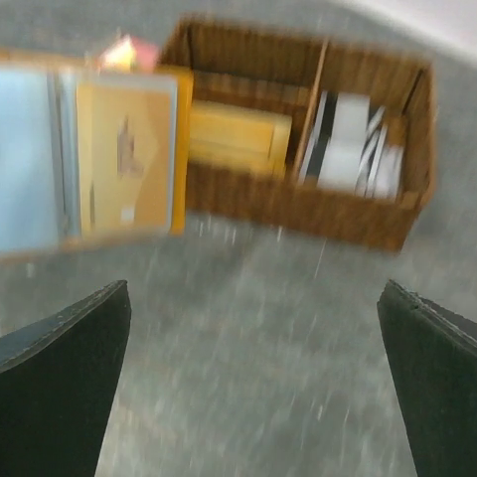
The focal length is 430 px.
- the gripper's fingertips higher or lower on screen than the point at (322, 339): higher
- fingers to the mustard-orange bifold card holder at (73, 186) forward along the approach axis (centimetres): 9
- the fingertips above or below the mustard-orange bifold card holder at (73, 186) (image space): below
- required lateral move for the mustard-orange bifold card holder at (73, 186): left
